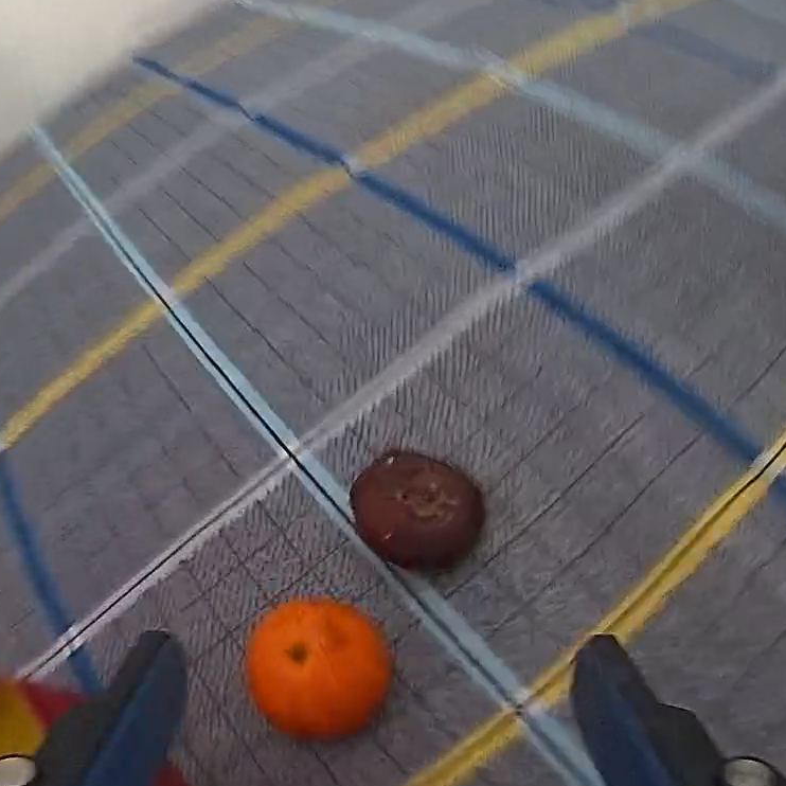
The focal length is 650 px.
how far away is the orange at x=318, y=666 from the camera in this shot 16 cm.
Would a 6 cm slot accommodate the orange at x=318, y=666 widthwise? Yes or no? Yes.
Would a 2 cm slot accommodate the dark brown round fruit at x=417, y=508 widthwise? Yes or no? No.
